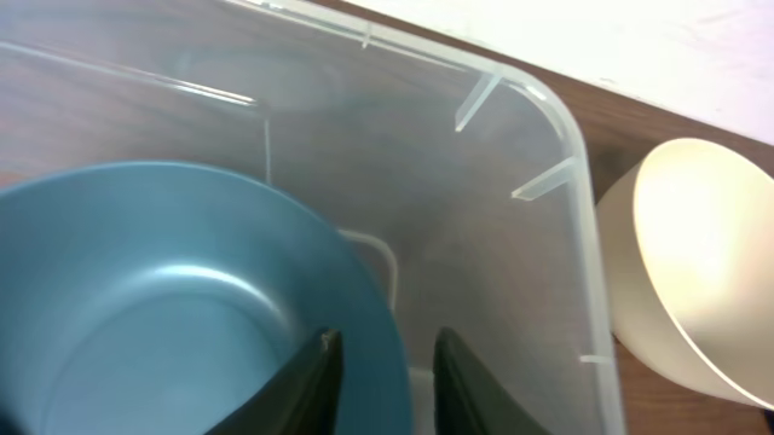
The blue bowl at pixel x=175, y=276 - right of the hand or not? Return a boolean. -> false
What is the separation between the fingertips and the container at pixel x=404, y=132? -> approx. 8.3 centimetres
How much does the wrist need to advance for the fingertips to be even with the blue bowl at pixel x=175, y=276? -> approx. 5.9 centimetres
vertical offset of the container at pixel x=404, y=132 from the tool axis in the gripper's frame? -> up by 3.9 centimetres
